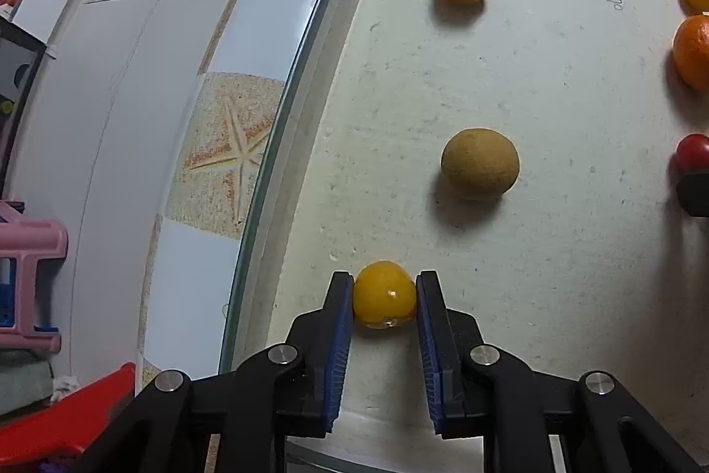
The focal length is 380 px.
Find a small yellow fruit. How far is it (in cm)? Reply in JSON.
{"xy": [384, 293], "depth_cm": 11.3}
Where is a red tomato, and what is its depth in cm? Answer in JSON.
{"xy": [698, 153], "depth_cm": 11.5}
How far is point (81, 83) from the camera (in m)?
0.831
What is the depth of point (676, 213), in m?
0.127
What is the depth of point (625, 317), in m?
0.122
